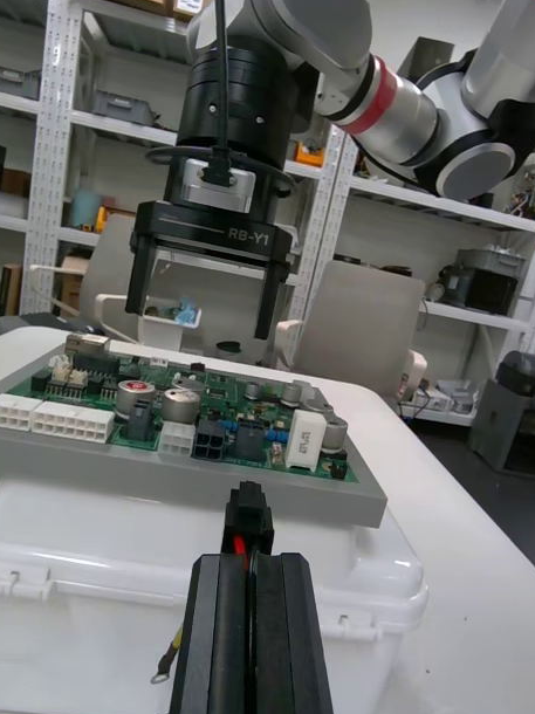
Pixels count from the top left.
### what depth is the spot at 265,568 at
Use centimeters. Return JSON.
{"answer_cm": 10.1}

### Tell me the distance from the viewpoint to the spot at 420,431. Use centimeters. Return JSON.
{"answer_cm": 303.7}

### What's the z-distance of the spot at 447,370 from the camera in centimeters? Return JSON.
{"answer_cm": 329.7}

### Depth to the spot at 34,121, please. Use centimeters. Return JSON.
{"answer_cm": 246.6}

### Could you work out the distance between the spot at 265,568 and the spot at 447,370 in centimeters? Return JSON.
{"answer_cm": 344.7}

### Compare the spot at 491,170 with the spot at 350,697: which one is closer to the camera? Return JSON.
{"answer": "spot at 350,697"}

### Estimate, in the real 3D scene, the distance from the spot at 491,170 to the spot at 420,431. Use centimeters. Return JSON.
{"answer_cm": 279.7}

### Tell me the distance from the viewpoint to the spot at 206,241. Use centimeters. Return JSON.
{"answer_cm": 33.6}

